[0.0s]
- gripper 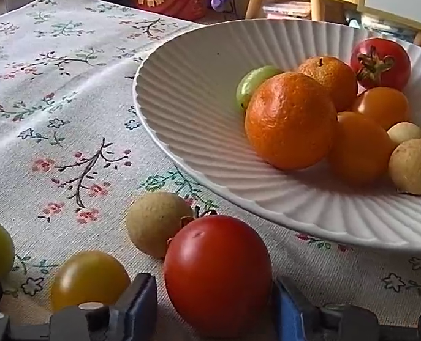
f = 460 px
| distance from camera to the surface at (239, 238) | 0.129 m |
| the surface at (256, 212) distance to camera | 0.138 m |
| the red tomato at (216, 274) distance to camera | 0.123 m |
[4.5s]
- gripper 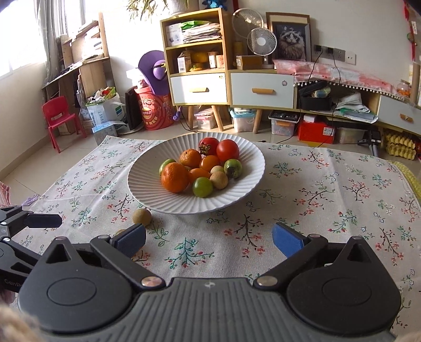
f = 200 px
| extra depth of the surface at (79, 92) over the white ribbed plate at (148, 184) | 1.039 m |
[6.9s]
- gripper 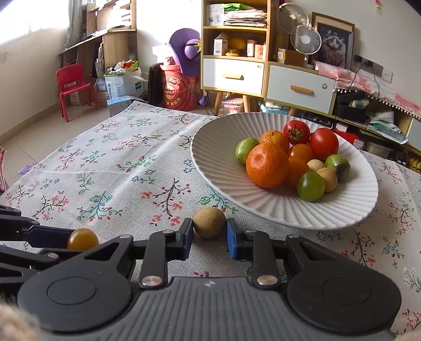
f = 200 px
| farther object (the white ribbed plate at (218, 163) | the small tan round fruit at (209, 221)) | the white ribbed plate |
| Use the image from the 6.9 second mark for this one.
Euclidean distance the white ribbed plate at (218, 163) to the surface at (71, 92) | 1.729 m |
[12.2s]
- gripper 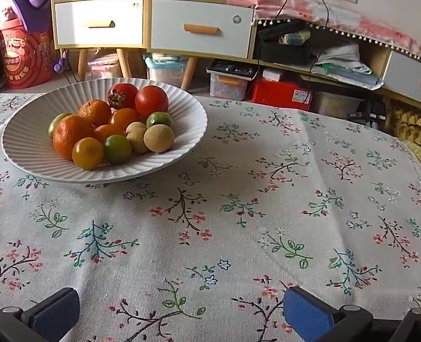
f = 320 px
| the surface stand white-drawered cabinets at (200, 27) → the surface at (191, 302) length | 1.033 m |
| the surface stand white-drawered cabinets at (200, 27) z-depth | 1.037 m |
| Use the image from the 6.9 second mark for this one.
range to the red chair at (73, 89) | 1.277 m |
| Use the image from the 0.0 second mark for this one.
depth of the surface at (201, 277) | 0.123 m |
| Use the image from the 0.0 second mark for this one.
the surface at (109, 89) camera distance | 0.268 m |
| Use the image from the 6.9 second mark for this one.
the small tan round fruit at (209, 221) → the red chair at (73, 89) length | 1.831 m |
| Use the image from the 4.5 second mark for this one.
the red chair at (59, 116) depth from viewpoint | 1.495 m |
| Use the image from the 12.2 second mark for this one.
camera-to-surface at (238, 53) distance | 1.096 m |
